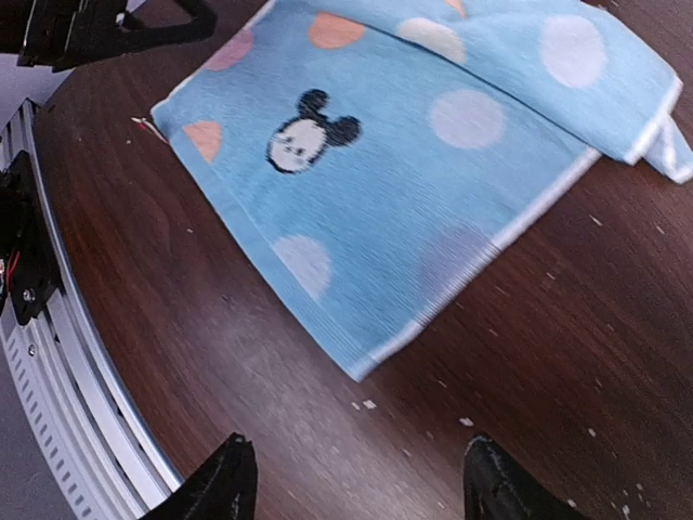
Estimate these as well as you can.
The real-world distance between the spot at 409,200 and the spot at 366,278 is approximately 0.048 m.
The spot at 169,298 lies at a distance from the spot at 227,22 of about 0.238 m.
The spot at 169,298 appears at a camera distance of 0.211 m.
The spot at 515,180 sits 0.187 m from the camera.
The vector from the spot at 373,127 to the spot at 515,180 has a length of 0.089 m.
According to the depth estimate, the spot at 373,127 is 0.210 m from the camera.
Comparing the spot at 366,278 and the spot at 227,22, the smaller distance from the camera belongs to the spot at 366,278.
